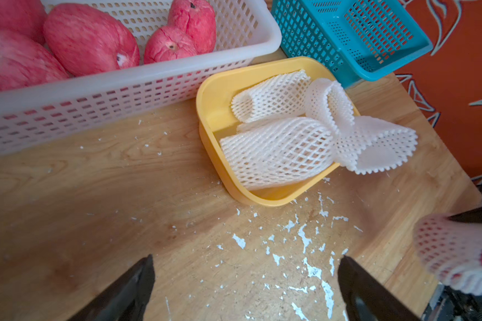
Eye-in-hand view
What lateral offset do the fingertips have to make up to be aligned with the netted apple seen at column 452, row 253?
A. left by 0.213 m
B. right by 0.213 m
B
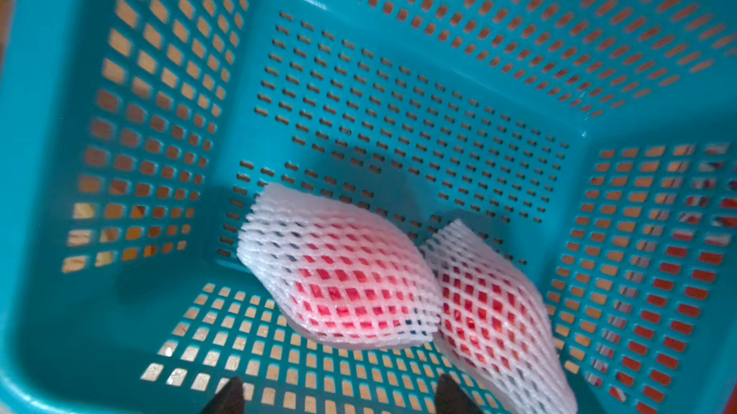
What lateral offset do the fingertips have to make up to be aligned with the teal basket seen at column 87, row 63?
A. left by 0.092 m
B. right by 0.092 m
A
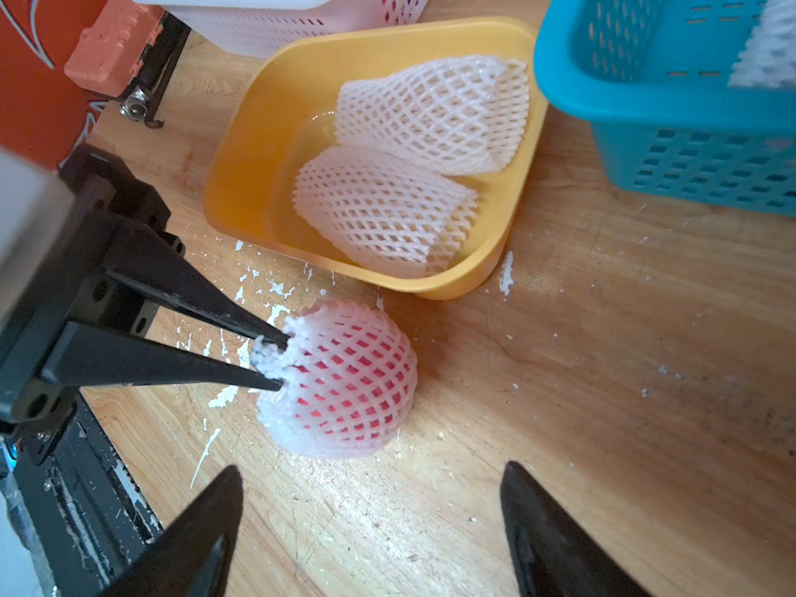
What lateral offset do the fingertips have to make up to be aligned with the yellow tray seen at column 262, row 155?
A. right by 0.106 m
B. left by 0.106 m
B
